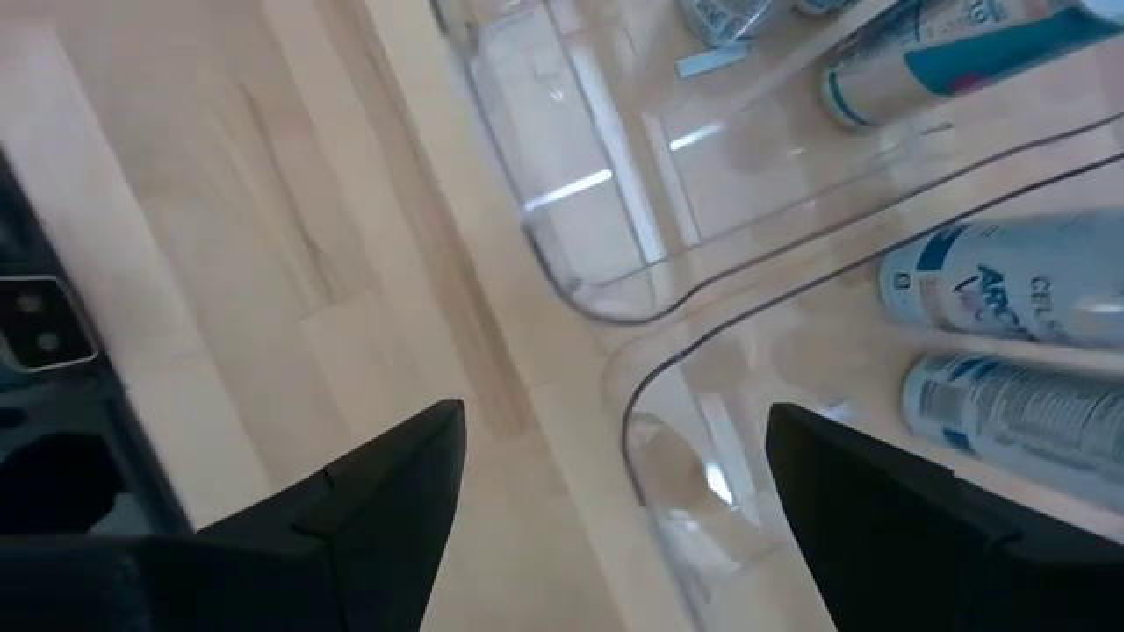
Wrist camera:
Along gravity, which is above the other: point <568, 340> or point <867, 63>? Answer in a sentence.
Of point <568, 340> and point <867, 63>, point <867, 63> is higher.
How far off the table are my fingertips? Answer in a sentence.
The tool tip's height over the table is 19.6 cm.
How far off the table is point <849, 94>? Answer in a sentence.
Point <849, 94> is 2.7 cm above the table.
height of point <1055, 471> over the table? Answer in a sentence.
Relative to the table, the height of point <1055, 471> is 9.9 cm.
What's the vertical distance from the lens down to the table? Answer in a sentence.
The camera is 30.2 cm above the table.
